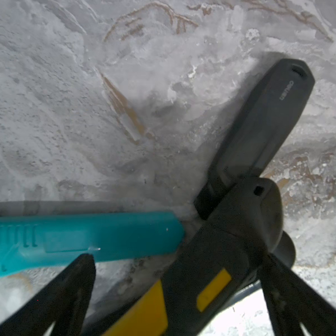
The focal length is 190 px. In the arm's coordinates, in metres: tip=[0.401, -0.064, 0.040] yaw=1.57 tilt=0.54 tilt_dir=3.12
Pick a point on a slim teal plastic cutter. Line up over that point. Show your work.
Slim teal plastic cutter: pixel (59, 241)
Going straight down, the gripper lands at: (179, 267)
Error right in the image: about -0.070 m
Error up in the image: about 0.008 m
Image right, in the arm's axes = (cos(yaw), sin(yaw)) = (cos(1.57), sin(1.57)) = (0.001, 1.000)
Image up, in the arm's axes = (-sin(yaw), cos(yaw)) = (-1.000, 0.001)
Move = error right * image right + error up * image up = -0.070 * (0.001, 1.000) + 0.008 * (-1.000, 0.001) = (-0.008, -0.070) m
New position = tip + move = (0.401, -0.064) + (-0.008, -0.070) = (0.393, -0.134) m
Length of the move = sqrt((-0.008)^2 + (-0.070)^2) = 0.070 m
Lined up before the move (within 0.02 m)? 0.070 >= 0.02, so no
